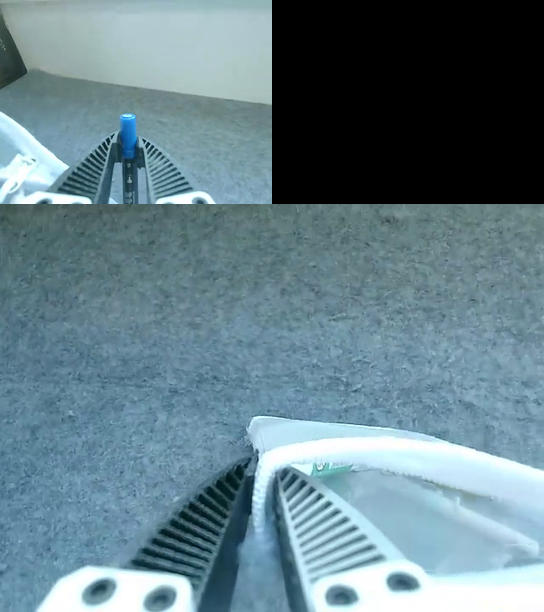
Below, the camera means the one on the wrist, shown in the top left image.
Query: What's the 3D distance the pale wall at (170, 50) to the blue-capped pen at (128, 127)?
Result: Looks like 39.3 cm.
Query: Work out whether the pale wall at (170, 50) or the blue-capped pen at (128, 127) is the more distant one.
Result: Farther: the pale wall
Query: Find the distance between the point at (123, 77) and the camera.
Result: Roughly 58.5 cm.
Query: Who's closer to the camera, the point at (224, 16) or the point at (229, 102)?
Result: The point at (224, 16) is closest.
Query: What's the depth to the point at (221, 190)?
Result: Estimated at 29.4 cm.
